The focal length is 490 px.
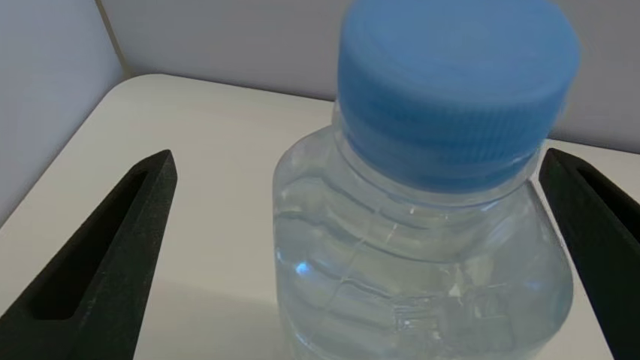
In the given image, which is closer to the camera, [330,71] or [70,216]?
[70,216]

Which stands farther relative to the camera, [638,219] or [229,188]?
[229,188]

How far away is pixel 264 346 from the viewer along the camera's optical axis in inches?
8.29

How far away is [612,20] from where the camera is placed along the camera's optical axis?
0.762ft

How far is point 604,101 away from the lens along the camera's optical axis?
0.873ft

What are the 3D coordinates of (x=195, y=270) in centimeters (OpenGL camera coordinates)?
(-6.0, -4.4, -23.4)

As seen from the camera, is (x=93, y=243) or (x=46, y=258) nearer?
(x=93, y=243)

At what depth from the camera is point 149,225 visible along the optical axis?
0.101m

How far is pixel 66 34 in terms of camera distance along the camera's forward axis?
28.0 centimetres

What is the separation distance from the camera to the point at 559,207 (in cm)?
11.4

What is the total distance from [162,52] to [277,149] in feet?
0.352

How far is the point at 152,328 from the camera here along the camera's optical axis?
216mm

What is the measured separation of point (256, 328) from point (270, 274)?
0.027 metres

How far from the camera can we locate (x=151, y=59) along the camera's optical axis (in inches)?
12.87

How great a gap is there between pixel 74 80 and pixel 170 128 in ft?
0.209

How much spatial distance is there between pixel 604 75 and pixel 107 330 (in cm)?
26.8

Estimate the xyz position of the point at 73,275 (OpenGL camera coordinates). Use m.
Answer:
(-0.043, -0.017, -0.084)

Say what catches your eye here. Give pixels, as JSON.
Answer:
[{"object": "soda water", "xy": [422, 278]}]
